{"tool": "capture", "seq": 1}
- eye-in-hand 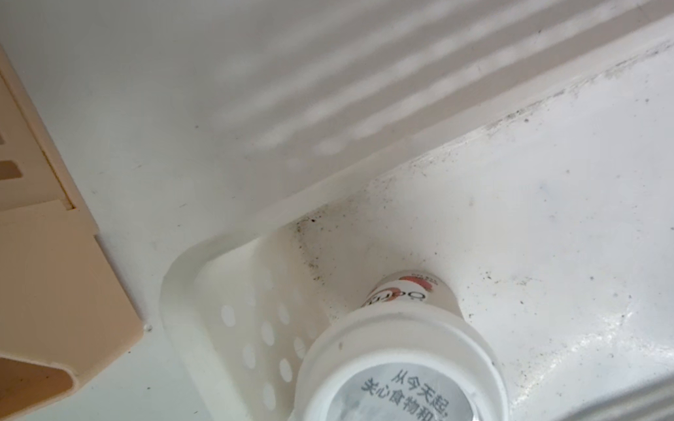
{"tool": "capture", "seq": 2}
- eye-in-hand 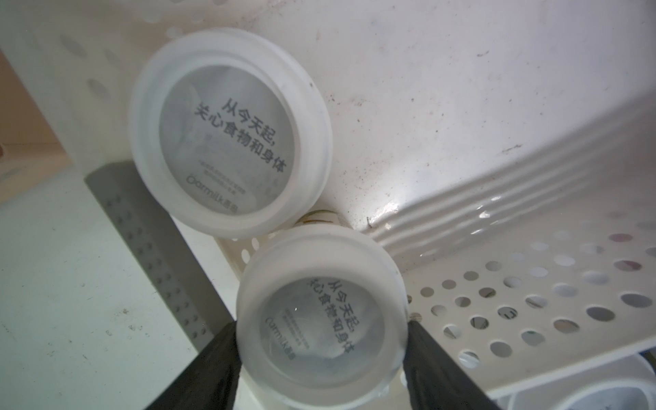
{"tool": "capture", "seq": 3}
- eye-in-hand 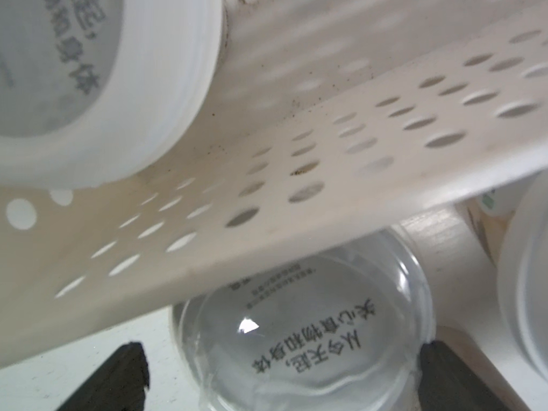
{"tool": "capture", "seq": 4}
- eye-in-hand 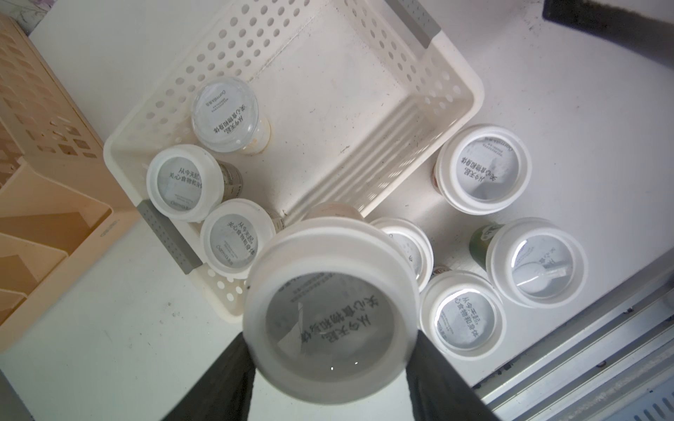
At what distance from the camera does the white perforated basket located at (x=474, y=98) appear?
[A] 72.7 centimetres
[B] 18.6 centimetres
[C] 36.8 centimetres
[B]
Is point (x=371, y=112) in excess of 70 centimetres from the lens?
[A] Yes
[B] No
[B]
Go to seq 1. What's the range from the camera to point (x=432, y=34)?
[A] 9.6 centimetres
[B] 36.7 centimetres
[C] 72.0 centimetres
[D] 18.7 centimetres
[D]
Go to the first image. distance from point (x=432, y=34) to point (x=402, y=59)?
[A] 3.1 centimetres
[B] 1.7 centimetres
[B]
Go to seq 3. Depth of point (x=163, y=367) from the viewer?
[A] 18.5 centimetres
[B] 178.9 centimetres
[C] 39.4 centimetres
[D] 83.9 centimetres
[A]
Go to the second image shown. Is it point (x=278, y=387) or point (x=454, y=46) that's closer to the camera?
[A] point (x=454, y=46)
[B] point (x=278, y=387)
[B]
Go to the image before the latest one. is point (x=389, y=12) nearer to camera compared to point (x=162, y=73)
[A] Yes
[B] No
[B]
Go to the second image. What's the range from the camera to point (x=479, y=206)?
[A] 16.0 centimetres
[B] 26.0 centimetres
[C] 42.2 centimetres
[A]
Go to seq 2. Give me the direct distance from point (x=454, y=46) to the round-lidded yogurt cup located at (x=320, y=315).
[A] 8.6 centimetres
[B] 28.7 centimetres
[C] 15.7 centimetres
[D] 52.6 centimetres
[C]
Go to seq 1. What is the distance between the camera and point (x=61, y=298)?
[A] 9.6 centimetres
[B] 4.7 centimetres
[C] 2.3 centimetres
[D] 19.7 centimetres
[D]
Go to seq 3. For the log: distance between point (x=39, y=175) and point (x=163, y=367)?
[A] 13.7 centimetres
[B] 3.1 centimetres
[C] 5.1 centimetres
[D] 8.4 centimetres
[A]
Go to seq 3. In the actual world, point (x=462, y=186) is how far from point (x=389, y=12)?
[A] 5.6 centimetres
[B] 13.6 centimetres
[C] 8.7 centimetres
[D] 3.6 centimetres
[C]
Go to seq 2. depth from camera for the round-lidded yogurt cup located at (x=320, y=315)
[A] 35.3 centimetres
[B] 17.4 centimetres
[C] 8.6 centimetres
[C]
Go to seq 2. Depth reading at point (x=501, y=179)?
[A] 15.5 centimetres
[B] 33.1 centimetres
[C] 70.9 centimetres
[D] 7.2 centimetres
[A]
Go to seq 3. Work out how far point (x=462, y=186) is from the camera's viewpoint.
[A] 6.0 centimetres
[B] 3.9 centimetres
[A]
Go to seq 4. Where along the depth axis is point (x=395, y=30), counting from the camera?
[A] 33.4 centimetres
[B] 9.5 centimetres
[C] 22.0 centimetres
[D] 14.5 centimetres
[C]
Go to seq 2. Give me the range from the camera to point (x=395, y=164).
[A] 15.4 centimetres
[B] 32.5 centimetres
[A]
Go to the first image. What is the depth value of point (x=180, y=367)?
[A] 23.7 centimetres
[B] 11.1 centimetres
[A]
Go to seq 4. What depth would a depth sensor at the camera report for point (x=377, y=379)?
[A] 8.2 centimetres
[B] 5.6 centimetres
[A]
